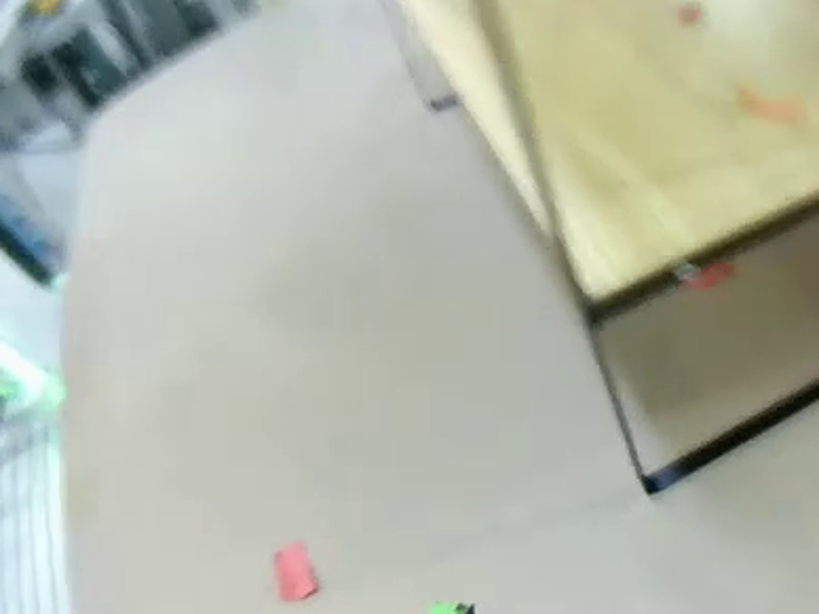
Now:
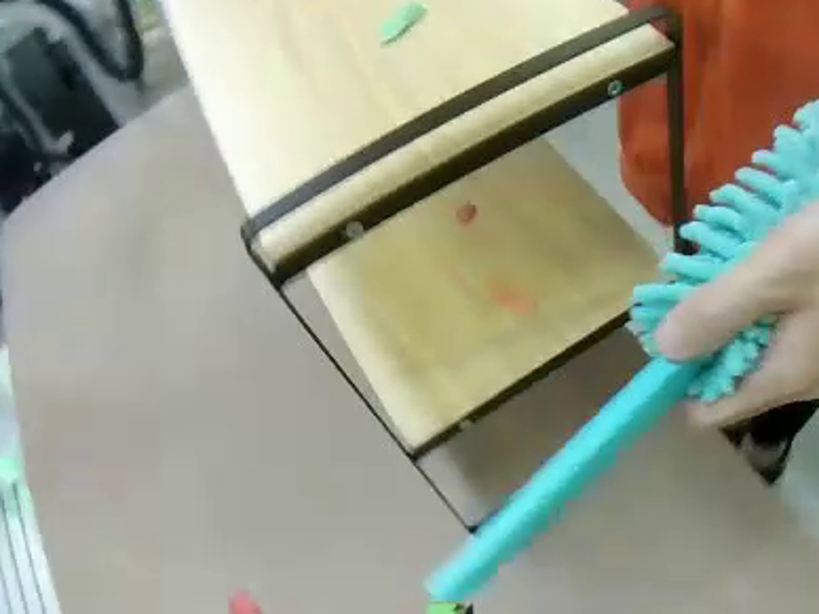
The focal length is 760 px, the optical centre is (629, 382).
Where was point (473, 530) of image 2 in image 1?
[647, 480]
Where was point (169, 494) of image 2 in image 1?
[224, 412]
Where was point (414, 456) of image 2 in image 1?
[596, 317]
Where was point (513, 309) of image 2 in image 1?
[770, 120]
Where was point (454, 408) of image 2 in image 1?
[672, 244]
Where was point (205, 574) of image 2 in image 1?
[253, 520]
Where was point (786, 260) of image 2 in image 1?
out of view
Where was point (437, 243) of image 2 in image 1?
[648, 40]
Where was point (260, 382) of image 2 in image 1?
[364, 277]
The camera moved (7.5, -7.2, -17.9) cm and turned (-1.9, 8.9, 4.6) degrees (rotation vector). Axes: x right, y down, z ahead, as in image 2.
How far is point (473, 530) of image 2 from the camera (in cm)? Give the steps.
Match in image 1: (647, 480)
Lens distortion: small
Without the rotation = (647, 480) rotated by (1.9, -8.9, -4.6) degrees = (535, 458)
Shift in y = 458 - 530 = -72 px
Pixels from centre = 458 - 382 = 76 px
Depth = (focal length * move down - pixels from centre * move ahead) / shift = (760 * (-7.2) - 76 * (-17.9)) / (-72) = (-5472 - (-1360.4)) / (-72) = -4111.6 / (-72) = 57.1 cm
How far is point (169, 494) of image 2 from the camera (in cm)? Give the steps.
Match in image 1: (224, 412)
Lens distortion: too large to triangulate
Depth: about 60.0 cm
